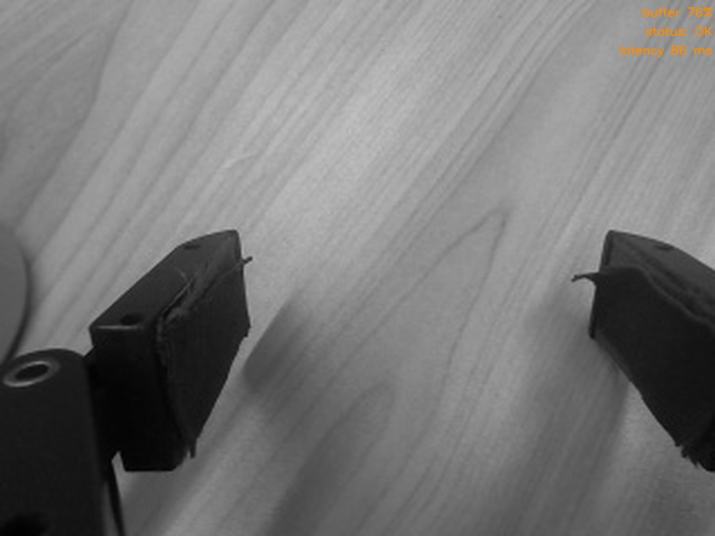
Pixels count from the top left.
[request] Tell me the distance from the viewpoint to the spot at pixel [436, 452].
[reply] 97 mm
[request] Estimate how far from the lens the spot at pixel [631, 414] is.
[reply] 95 mm
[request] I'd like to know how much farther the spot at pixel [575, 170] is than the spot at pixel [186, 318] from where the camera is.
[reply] 44 mm
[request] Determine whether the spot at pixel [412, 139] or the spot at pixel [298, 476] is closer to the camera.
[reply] The spot at pixel [298, 476]
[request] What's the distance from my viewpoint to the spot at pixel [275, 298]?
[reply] 113 mm
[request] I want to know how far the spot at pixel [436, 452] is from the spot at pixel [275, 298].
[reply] 49 mm
